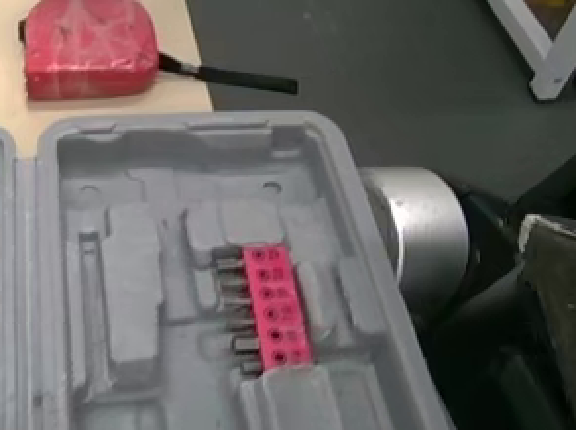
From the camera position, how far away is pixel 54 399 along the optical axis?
0.22 m

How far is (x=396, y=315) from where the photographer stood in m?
0.27

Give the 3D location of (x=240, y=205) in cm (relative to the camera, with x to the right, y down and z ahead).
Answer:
(-1.8, -0.4, 28.3)

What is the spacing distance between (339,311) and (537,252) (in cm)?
17.0

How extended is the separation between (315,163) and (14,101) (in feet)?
0.43

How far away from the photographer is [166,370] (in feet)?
0.84

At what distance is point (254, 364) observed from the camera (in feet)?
0.82

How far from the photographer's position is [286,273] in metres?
0.27

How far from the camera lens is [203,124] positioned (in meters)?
0.30

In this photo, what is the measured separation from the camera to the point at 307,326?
26.2cm

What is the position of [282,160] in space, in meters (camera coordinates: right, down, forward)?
(-0.003, -0.023, 0.318)

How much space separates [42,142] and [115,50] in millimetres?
67

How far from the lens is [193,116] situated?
300 mm

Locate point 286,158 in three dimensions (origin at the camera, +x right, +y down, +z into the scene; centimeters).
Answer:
(-0.1, -2.3, 31.8)

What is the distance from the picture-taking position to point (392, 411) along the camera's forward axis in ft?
0.85
